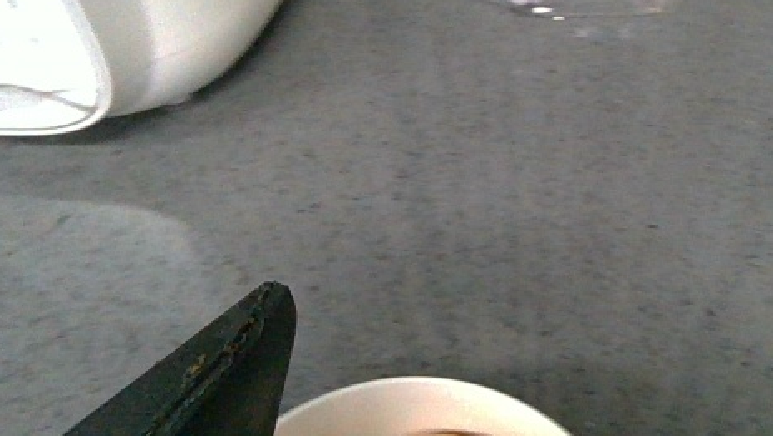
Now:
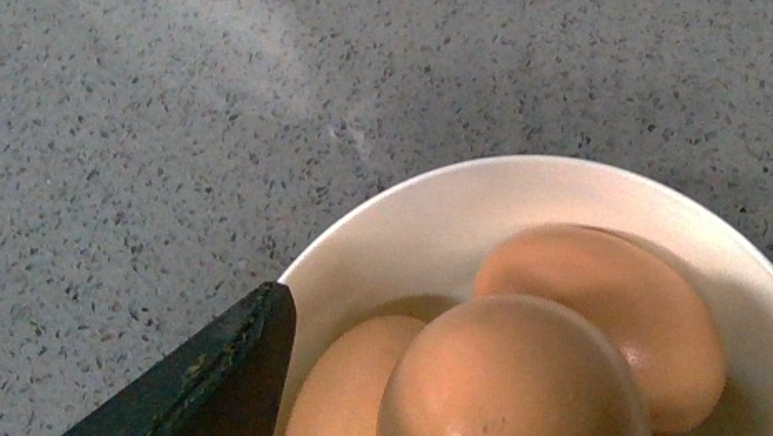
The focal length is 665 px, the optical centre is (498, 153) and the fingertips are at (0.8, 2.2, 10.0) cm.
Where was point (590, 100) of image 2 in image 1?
[458, 304]
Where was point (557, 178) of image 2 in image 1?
[422, 394]
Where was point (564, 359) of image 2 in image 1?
out of view
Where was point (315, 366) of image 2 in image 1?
out of view
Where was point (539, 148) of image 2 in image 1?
[415, 353]
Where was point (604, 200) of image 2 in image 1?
[457, 411]
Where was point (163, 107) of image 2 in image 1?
[62, 346]
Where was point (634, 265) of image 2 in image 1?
out of view
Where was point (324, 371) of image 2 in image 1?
out of view
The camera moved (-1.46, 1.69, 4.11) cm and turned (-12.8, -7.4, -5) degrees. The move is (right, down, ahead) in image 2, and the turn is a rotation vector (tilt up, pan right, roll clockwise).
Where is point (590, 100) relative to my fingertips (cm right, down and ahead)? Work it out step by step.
Match in image 1: (458, 304)
Lens distortion: small
Without the rotation = (458, 304) rotated by (12.8, 7.4, 5) degrees = (538, 153)
Parallax in y = 153 − 100 = 53 px
Pixels from centre = 153 − 153 = 0 px
Depth = (focal length × move down − pixels from centre × move ahead) ÷ parallax = (665 × 1.69 − 0 × 4.11) ÷ 53 = (1123.85 − 0) ÷ 53 = 1123.85 ÷ 53 = 21.2 cm
Right of the camera = (x − centre x) × depth ÷ focal length = (590 − 498) × 21.2 ÷ 665 = 2.9 cm
Down from the camera = (y − centre y) × depth ÷ focal length = (100 − 153) × 21.2 ÷ 665 = -1.7 cm
Offset = (right, down, depth) − fingertips = (2.9, -1.7, 21.2) − (0.8, 2.2, 10.0) = (2.1, -3.9, 11.2) cm
Is that point where the fingertips would close? no
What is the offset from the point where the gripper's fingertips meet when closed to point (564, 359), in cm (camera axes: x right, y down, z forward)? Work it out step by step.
Match in image 1: out of view, so can't triangulate
Depth by eye ≈ 9.1 cm
Right of the camera = (x − centre x) × depth ÷ focal length = (564 − 498) × 9.1 ÷ 665 = 0.9 cm
Down from the camera = (y − centre y) × depth ÷ focal length = (359 − 153) × 9.1 ÷ 665 = 2.8 cm
Offset = (right, down, depth) − fingertips = (0.9, 2.8, 9.1) − (0.8, 2.2, 10.0) = (0.1, 0.6, -0.9) cm
Is that point where the fingertips would close? yes
